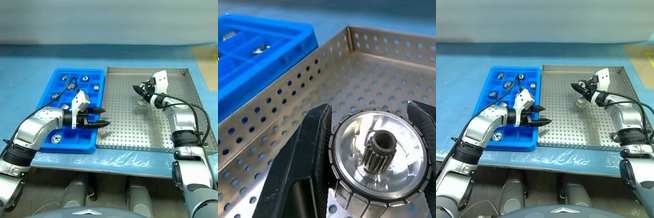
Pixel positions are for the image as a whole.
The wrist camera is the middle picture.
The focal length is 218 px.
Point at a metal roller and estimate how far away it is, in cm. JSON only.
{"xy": [380, 153], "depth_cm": 6.8}
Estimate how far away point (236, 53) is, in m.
0.309
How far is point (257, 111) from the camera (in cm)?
21.5
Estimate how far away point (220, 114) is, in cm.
19.5
